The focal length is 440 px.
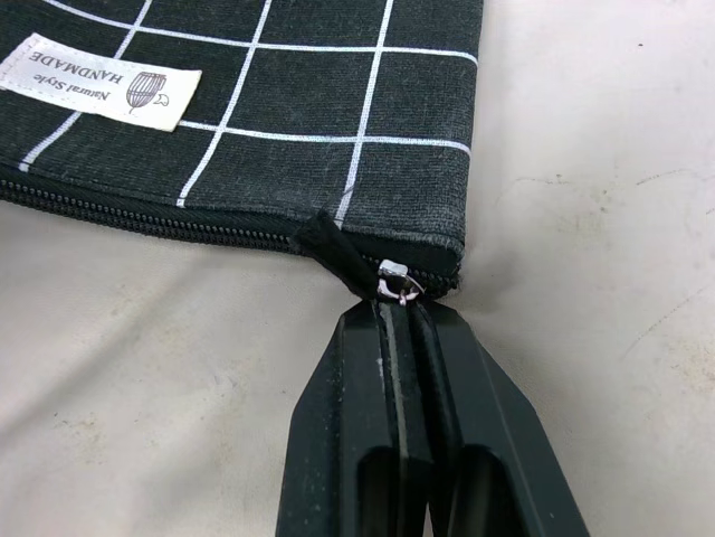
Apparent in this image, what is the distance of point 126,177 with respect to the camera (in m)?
0.108

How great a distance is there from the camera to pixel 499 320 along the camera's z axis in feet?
0.325

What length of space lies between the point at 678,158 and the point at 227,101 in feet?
0.402

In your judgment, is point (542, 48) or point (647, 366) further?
point (542, 48)

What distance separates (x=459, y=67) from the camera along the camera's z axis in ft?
0.402

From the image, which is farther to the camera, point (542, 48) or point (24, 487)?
point (542, 48)

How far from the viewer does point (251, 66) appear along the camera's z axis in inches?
4.98

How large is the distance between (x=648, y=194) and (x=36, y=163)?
0.158 meters

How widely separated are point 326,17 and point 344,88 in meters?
0.034

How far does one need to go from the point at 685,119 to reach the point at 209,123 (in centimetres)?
13.1

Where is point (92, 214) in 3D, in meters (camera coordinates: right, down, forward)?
(-0.068, -0.014, 0.113)

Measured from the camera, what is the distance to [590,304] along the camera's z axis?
0.101 meters

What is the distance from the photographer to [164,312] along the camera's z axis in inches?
4.24

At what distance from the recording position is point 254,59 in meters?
0.128

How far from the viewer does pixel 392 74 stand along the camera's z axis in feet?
0.386

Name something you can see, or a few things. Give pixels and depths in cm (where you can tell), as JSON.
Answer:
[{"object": "black pull cord", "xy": [335, 255]}, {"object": "small white label", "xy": [98, 86], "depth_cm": 12.6}]

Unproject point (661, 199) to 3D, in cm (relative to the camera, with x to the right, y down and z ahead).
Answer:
(7.9, -1.7, 11.2)
